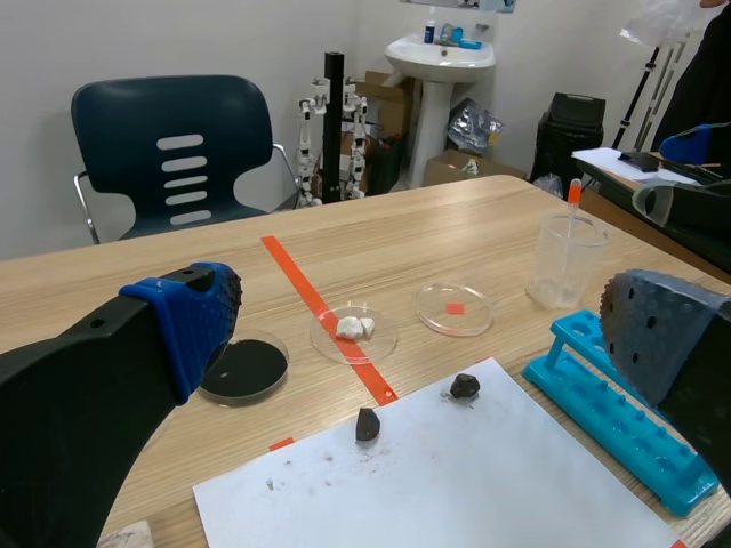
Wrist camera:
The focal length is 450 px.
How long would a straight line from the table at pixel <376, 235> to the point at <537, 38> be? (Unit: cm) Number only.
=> 209.7
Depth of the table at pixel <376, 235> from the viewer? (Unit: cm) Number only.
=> 64.9
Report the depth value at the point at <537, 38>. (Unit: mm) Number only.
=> 2203
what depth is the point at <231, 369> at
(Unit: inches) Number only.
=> 16.3
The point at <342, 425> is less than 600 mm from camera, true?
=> Yes
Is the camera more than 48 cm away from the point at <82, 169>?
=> Yes
